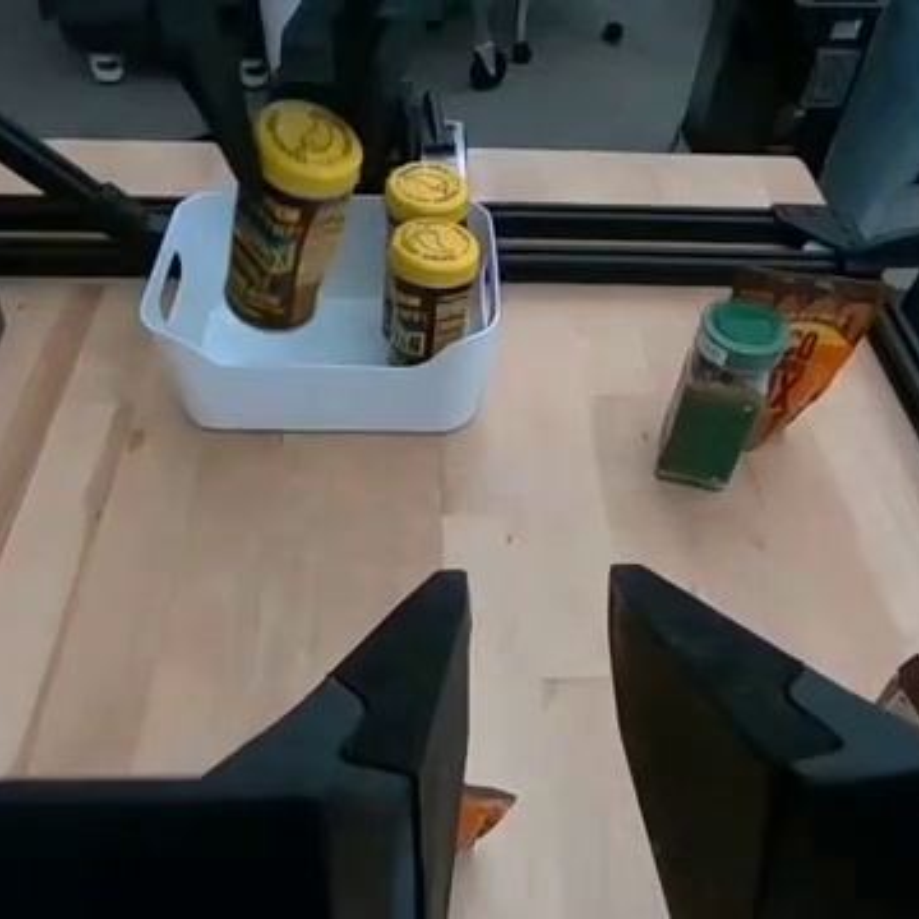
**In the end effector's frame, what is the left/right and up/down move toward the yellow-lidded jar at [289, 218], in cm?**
Left by 8.2 cm, up by 2.8 cm

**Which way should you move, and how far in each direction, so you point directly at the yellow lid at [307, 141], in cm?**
Left by 7.2 cm, up by 6.0 cm

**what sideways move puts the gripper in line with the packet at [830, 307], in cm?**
Right by 19.0 cm

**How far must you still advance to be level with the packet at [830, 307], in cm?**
34.1 cm

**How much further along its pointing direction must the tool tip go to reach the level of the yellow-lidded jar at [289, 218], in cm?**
28.4 cm

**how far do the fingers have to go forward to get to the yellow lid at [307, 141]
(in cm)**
28.2 cm

